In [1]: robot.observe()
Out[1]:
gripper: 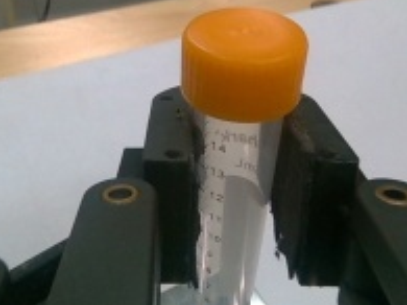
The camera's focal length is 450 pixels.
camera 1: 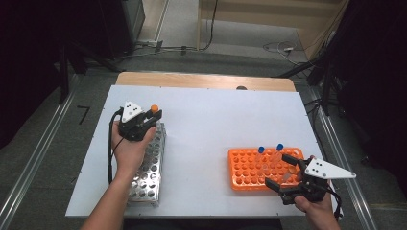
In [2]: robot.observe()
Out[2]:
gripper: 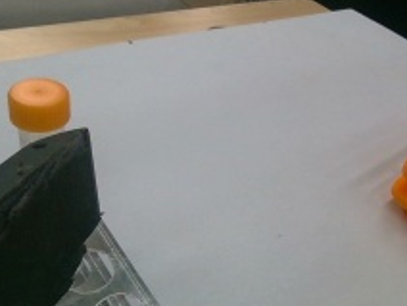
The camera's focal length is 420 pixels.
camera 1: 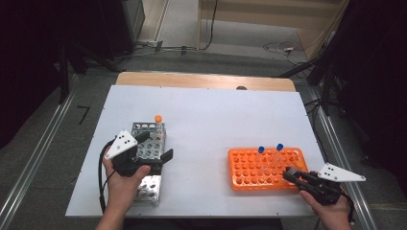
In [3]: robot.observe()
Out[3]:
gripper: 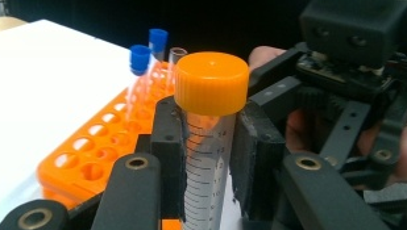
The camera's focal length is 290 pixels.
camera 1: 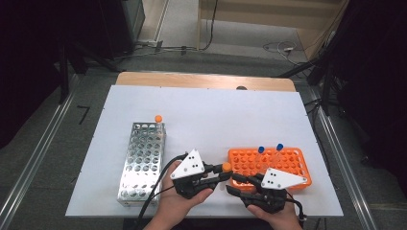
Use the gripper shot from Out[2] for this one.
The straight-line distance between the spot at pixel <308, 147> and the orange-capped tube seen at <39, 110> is 0.258 meters.
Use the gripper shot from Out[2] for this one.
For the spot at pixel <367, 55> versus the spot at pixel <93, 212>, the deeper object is the spot at pixel <367, 55>.
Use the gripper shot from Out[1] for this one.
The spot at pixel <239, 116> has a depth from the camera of 0.086 meters.
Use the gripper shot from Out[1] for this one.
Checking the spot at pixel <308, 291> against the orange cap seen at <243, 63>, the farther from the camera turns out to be the spot at pixel <308, 291>.
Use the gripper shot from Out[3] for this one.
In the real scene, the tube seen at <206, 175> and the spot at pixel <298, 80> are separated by 0.119 meters, point to point.
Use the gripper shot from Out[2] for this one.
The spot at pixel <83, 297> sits 0.161 meters from the camera.
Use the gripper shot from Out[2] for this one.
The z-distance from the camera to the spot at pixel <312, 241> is 0.285 meters.
